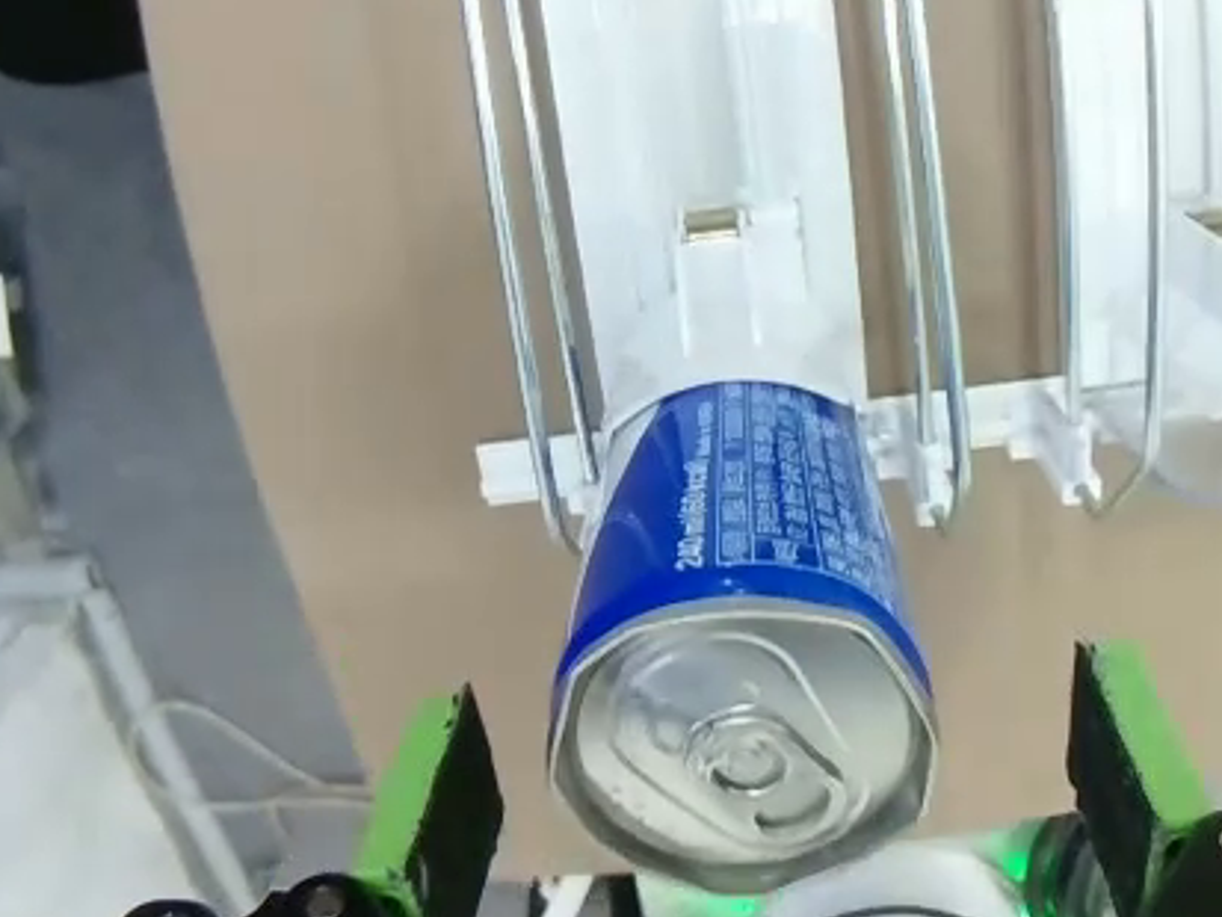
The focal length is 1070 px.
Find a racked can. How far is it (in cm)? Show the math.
Pixel: (741, 740)
Opposite edges: (569, 637), (912, 637)
Apparent size = 912 − 569 = 343 px
Actual size ≈ 4.4 cm
Distance from the camera = focal length × actual size ÷ apparent size = 1070 × 4.4 ÷ 343 = 13.7 cm
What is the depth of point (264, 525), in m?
1.286
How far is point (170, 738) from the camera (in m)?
1.394
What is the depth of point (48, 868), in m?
1.125
